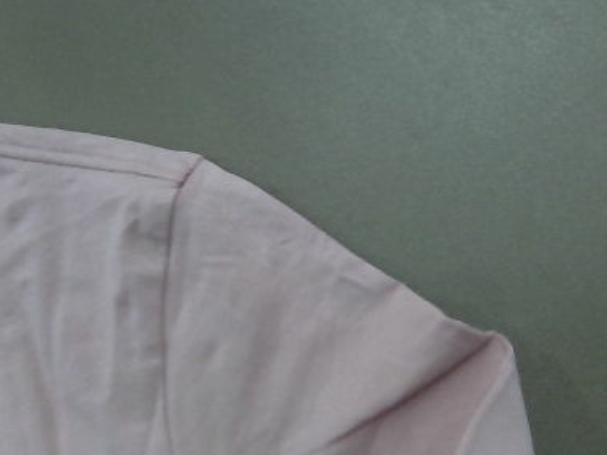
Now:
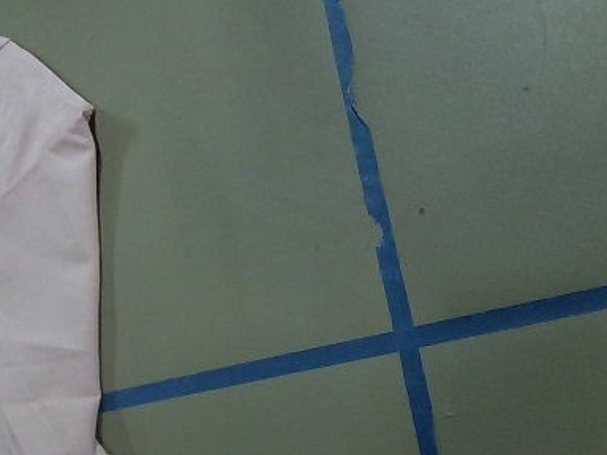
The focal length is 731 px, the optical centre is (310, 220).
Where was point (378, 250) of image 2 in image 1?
out of view
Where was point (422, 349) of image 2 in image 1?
out of view
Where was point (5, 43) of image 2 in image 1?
[195, 164]
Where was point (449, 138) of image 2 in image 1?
out of view
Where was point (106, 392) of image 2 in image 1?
out of view
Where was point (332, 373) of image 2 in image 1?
out of view
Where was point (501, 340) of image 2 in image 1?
out of view
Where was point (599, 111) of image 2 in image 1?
out of view
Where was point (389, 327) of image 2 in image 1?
out of view
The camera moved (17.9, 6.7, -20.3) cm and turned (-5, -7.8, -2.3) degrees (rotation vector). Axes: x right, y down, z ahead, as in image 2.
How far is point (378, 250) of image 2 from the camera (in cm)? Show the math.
Match in image 1: out of view, so can't triangulate
Estimated depth ≈ 35.3 cm
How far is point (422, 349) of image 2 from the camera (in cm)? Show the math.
Match in image 1: out of view, so can't triangulate
Estimated depth ≈ 34.0 cm
